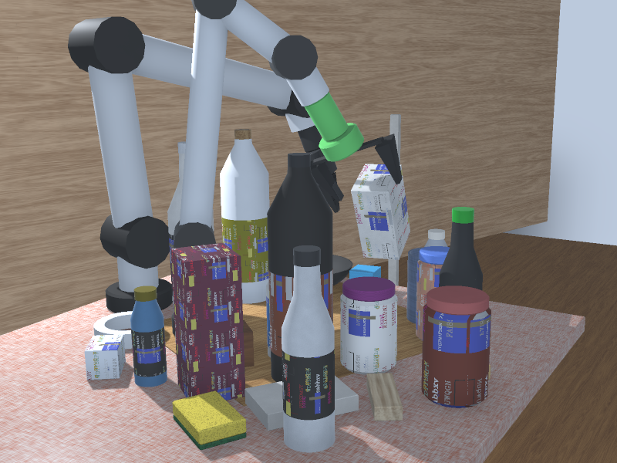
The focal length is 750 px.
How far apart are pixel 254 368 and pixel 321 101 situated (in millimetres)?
408

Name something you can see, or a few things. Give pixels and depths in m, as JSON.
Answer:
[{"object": "sponge", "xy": [209, 420], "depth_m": 0.875}, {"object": "bottle", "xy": [148, 339], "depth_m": 1.009}, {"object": "block", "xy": [384, 397], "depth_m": 0.942}]

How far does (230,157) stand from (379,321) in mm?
458

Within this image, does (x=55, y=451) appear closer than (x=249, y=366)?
Yes

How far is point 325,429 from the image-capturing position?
84.9 centimetres

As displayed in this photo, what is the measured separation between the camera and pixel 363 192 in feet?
3.854

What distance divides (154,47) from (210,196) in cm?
30.6

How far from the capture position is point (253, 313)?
130.8 cm

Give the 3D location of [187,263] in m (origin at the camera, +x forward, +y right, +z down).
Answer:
(0.917, -0.148, 0.039)

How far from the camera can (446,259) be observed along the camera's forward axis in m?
1.041

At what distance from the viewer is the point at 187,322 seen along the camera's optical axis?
3.060 feet

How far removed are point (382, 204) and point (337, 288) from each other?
315 millimetres

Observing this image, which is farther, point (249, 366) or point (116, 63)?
point (116, 63)

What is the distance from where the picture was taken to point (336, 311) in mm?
1314

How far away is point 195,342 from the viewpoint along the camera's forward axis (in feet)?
3.091

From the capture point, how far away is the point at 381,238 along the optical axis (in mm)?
1221

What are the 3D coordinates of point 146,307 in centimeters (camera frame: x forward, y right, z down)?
(100.6, -21.7, 10.2)

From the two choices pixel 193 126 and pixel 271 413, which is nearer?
pixel 271 413
